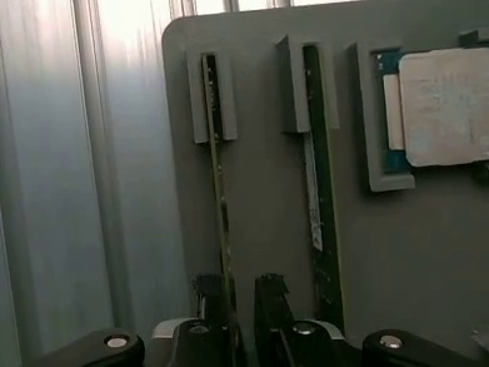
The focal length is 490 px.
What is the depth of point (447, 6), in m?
0.199
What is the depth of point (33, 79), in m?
0.202
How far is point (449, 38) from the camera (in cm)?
19.7
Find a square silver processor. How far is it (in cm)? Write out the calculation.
Position in the image: (453, 92)
Edge pixels: (450, 49), (459, 164)
Size in the image = √((459 − 450)² + (164 − 49)²) = 115 px
True size ≈ 4.3 cm
Depth = focal length × true size ÷ size in the image = 490 × 4.3 ÷ 115 = 18.3 cm
